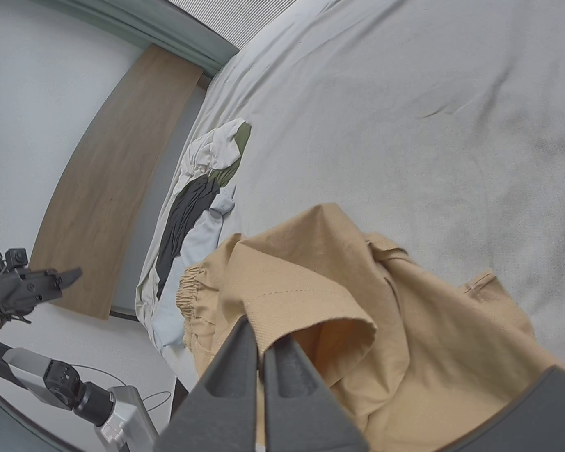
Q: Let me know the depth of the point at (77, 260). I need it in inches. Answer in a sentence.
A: The camera is separated from the point at (77, 260) by 25.0 inches.
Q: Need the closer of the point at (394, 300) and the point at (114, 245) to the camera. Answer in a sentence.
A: Between the point at (394, 300) and the point at (114, 245), the one more in the foreground is the point at (394, 300).
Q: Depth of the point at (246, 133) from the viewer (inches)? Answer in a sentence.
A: The depth of the point at (246, 133) is 19.1 inches.
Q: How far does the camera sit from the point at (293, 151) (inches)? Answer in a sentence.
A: Seen from the camera, the point at (293, 151) lies at a depth of 13.6 inches.
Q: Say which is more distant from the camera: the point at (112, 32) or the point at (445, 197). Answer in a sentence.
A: Of the point at (112, 32) and the point at (445, 197), the more remote from the camera is the point at (112, 32).
